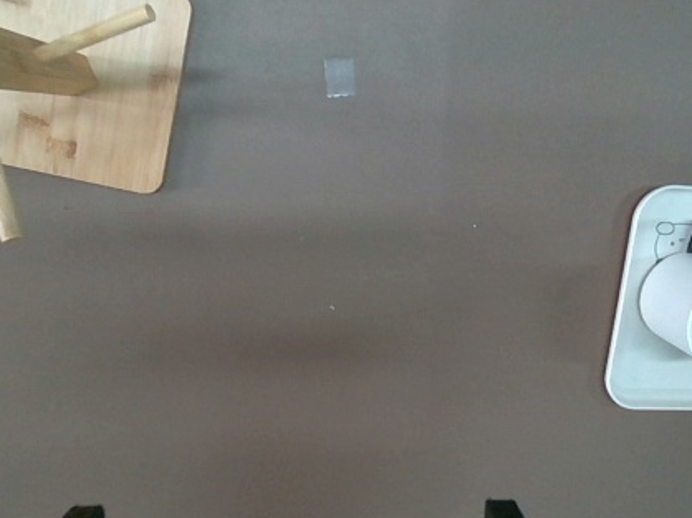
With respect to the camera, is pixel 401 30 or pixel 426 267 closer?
pixel 401 30

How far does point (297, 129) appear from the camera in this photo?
0.540 metres

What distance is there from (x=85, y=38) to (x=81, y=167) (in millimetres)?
173

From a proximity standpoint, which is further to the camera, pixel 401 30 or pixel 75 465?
pixel 75 465

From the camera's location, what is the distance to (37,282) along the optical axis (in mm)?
542

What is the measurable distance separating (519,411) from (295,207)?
0.962 feet

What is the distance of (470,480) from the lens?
630 millimetres

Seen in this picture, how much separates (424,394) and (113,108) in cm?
37.2

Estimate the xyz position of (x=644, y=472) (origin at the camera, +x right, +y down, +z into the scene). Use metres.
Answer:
(0.307, 0.220, 0.653)

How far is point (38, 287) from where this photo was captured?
0.543m

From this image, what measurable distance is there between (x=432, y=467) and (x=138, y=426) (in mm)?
283

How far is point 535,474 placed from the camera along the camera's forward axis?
2.090 ft

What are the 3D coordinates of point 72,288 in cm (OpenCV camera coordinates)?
(-23.5, 2.6, 54.6)

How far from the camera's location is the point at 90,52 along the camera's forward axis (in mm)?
501

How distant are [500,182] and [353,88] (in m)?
0.154

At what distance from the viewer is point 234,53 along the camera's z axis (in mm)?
522

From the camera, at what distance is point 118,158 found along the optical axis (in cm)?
52.3

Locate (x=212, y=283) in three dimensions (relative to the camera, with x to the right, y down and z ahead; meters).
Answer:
(-0.116, 0.022, 0.559)

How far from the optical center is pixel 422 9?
1.743 feet

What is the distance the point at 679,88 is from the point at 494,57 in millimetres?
173
